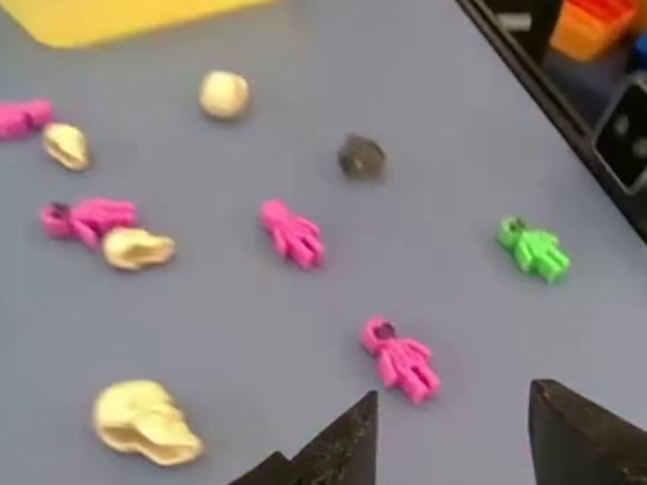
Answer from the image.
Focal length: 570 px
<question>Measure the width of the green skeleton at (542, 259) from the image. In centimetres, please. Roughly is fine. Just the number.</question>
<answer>2</answer>
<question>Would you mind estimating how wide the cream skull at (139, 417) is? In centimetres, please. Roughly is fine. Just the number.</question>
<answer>2</answer>
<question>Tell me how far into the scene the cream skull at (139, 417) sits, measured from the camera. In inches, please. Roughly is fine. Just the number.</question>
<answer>7</answer>
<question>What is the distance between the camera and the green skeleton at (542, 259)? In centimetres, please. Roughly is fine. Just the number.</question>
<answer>25</answer>
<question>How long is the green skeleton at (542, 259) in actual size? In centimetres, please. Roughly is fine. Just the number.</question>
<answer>3</answer>
